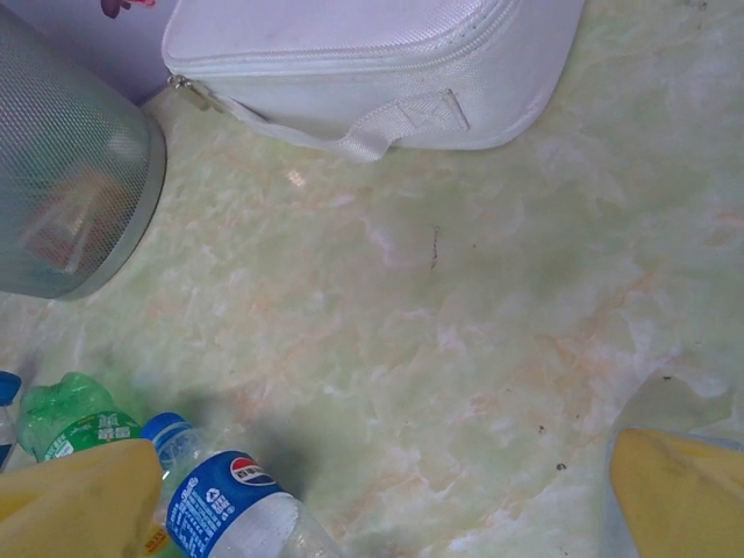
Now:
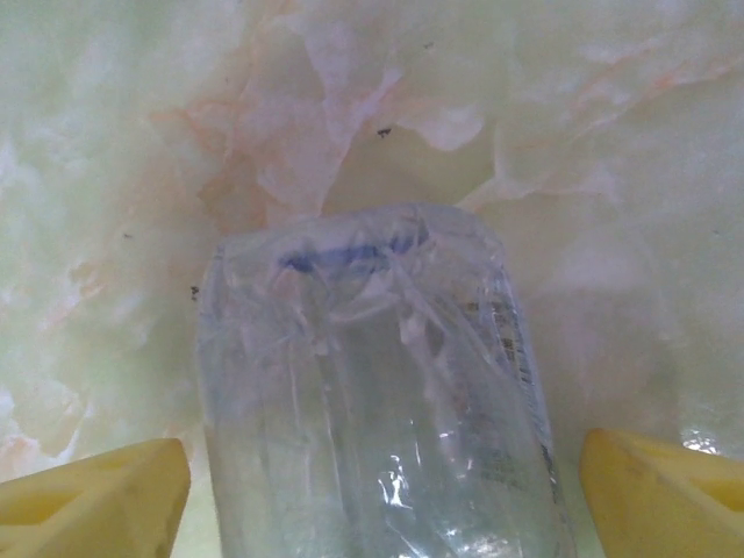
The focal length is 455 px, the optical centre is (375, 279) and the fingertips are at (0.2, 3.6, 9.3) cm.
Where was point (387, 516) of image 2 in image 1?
out of view
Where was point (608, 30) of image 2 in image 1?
out of view
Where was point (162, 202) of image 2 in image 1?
[532, 379]
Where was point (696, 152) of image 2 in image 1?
out of view
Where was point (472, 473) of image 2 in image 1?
out of view
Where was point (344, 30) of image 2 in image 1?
[651, 324]
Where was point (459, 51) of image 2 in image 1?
[717, 350]
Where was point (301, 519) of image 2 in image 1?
out of view
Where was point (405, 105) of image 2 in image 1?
[681, 368]
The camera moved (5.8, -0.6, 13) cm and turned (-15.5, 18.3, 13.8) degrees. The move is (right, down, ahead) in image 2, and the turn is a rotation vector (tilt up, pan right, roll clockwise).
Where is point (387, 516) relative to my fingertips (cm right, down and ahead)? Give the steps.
In image 1: out of view, so can't triangulate
Depth ~ 8.0 cm
Right of the camera = (x - centre x) * depth / focal length = (387 - 375) * 8.0 / 455 = 0.2 cm
Down from the camera = (y - centre y) * depth / focal length = (516 - 279) * 8.0 / 455 = 4.2 cm
From the fingertips = (right, down, depth) - fingertips = (0.2, 4.2, 8.0) - (0.2, 3.6, 9.3) = (0.0, 0.6, -1.3) cm
Is that point where the fingertips would close? yes
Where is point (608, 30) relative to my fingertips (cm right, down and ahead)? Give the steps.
In image 1: out of view, so can't triangulate
Depth ~ 9.1 cm
Right of the camera = (x - centre x) * depth / focal length = (608 - 375) * 9.1 / 455 = 4.7 cm
Down from the camera = (y - centre y) * depth / focal length = (30 - 279) * 9.1 / 455 = -5.0 cm
From the fingertips = (right, down, depth) - fingertips = (4.7, -5.0, 9.1) - (0.2, 3.6, 9.3) = (4.5, -8.6, -0.2) cm
Is that point where the fingertips would close? no
